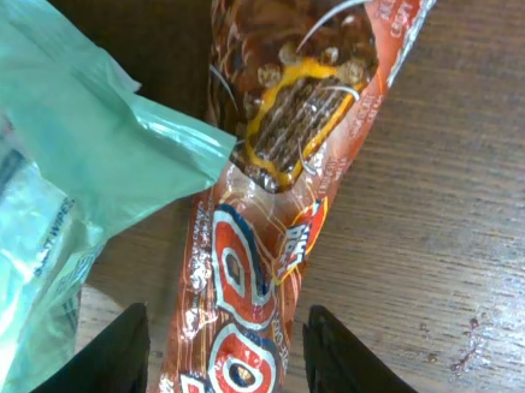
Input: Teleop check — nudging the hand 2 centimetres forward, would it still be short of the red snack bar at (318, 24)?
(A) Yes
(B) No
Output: (B) No
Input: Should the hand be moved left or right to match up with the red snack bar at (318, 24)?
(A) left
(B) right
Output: (B) right
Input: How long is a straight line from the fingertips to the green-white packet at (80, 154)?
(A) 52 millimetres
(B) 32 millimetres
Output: (A) 52 millimetres
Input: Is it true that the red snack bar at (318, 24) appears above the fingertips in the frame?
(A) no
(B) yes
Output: (B) yes
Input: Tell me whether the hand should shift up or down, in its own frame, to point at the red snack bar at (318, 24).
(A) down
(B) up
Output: (B) up
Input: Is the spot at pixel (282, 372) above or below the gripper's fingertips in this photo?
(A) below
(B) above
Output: (A) below
